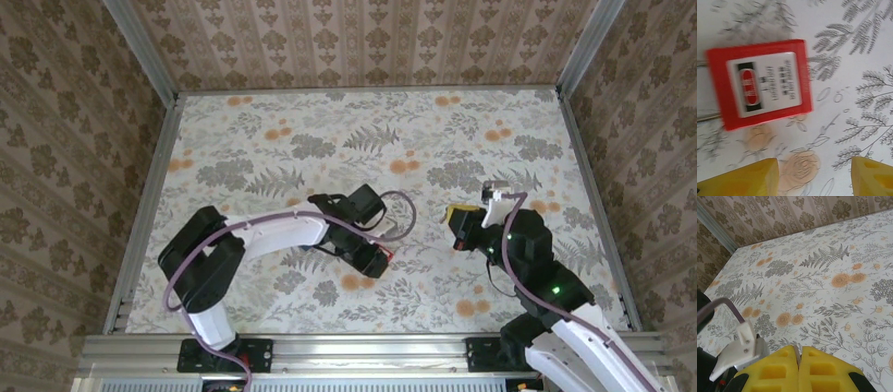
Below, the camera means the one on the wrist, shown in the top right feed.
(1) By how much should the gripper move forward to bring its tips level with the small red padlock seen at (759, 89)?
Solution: around 1.4cm
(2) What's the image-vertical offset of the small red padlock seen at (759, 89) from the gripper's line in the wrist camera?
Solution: up: 3.5cm
